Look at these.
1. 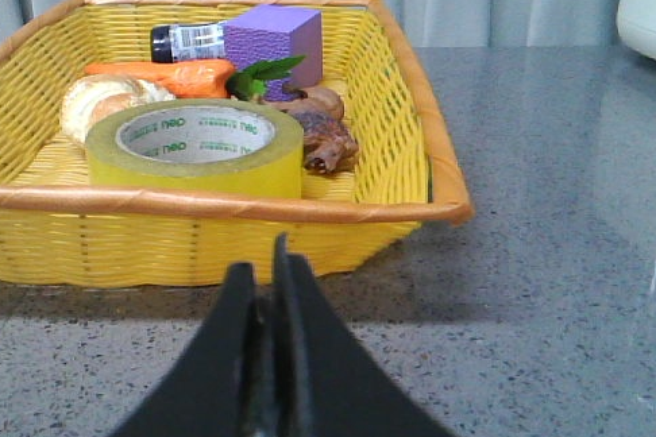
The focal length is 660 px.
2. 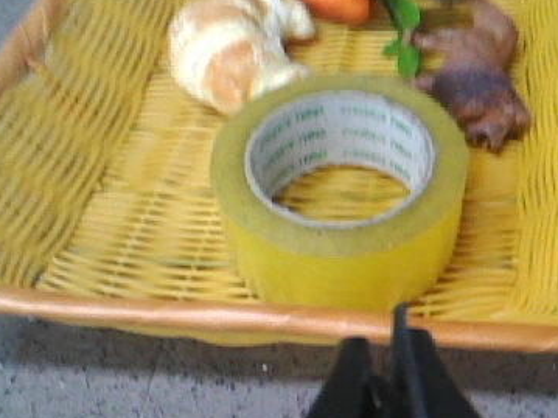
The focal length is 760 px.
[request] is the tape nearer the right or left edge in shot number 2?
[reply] Right
